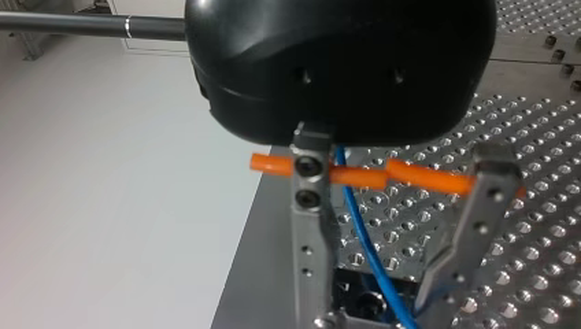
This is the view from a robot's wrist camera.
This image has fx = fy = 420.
<question>i need the depth for the spot at pixel (213, 177)
In cm, please. Just the number.</question>
<answer>134.7</answer>
<question>So which is further, the spot at pixel (276, 224) or the spot at pixel (429, 155)?</question>
<answer>spot at pixel (429, 155)</answer>
<question>From the spot at pixel (58, 207), how far is the spot at pixel (429, 155)? In cm, please. Just the number.</question>
<answer>124.9</answer>
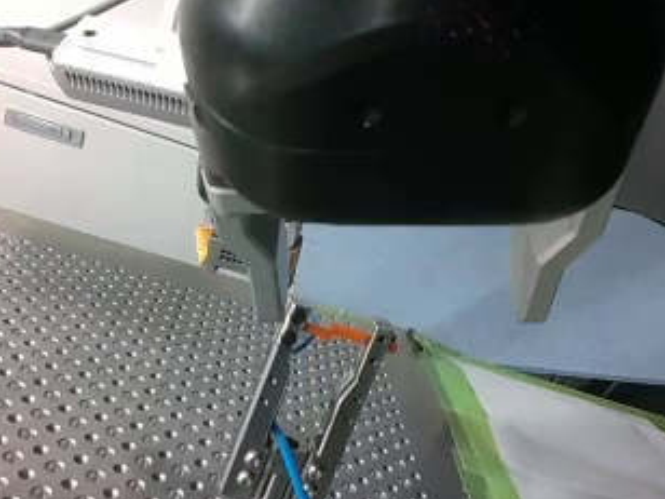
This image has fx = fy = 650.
<question>i need the depth for the spot at pixel (402, 258)
In cm, please. Just the number.</question>
<answer>87.3</answer>
<question>So which is further, the spot at pixel (329, 368) or the spot at pixel (35, 193)?</question>
<answer>spot at pixel (35, 193)</answer>
<question>From the spot at pixel (361, 482), how far is the spot at pixel (402, 258)? In cm, please. Just the number.</question>
<answer>49.4</answer>
